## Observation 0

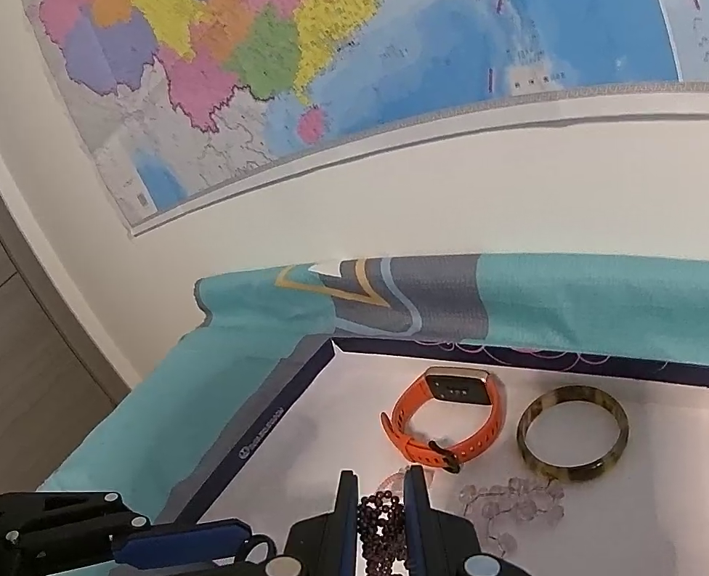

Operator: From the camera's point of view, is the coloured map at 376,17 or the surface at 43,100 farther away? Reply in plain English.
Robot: I think the surface at 43,100.
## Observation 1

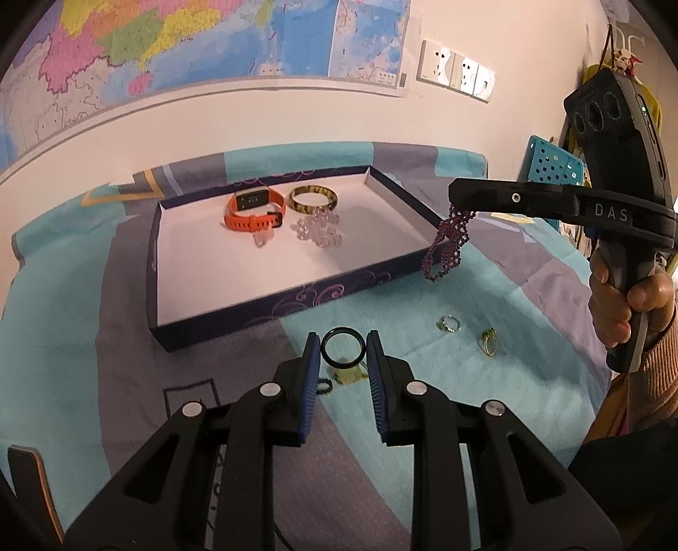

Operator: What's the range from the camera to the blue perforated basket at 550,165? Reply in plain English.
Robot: Somewhere near 61.0 cm.
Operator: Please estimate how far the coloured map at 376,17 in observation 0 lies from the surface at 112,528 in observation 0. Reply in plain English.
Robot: The distance is about 33.2 cm.
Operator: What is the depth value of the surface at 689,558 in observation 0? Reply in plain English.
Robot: It's about 12.3 cm away.
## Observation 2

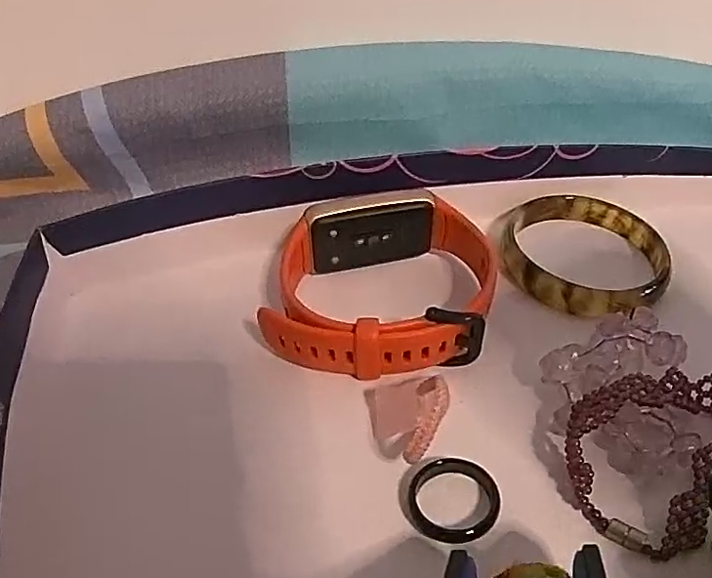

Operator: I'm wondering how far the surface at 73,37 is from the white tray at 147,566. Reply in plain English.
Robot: Looks like 22.7 cm.
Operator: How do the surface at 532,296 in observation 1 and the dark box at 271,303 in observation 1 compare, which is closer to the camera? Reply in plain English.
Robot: The dark box at 271,303 in observation 1, by the look of it.
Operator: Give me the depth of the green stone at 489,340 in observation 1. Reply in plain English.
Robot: About 20.2 cm from the camera.
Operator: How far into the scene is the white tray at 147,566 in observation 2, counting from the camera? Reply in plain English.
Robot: It's roughly 12.8 cm from the lens.
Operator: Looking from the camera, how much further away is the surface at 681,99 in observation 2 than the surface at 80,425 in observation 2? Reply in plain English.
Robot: Roughly 11.3 cm farther from the camera.
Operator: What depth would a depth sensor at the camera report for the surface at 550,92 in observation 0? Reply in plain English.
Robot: I'd say 23.6 cm.
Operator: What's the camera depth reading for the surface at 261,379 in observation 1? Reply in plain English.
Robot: Depth: 15.9 cm.
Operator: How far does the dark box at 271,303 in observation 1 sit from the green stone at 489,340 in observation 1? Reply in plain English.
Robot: About 18.8 cm.
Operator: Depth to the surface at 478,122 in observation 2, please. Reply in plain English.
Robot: 27.2 cm, roughly.
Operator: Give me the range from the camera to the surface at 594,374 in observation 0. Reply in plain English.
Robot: Estimated at 21.6 cm.
